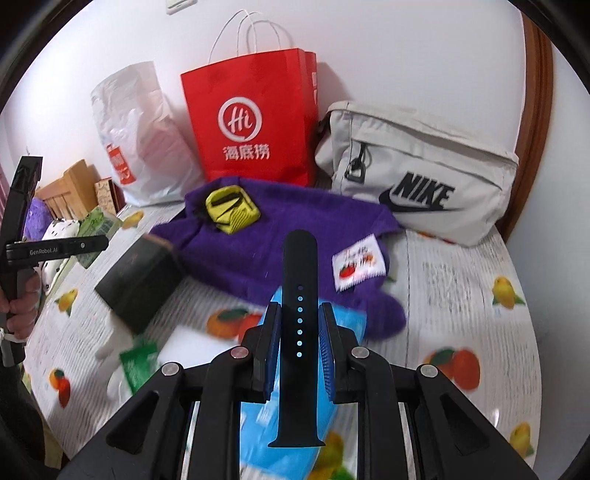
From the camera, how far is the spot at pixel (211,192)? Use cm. Approximately 40.9 cm
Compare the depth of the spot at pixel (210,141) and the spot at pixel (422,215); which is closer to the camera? The spot at pixel (422,215)
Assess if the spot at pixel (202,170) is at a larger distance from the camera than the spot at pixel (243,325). Yes
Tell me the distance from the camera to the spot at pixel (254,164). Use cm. Approximately 40.1 cm
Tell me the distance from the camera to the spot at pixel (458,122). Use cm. Approximately 33.4 cm
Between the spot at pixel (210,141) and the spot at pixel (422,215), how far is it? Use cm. Approximately 40.3 cm
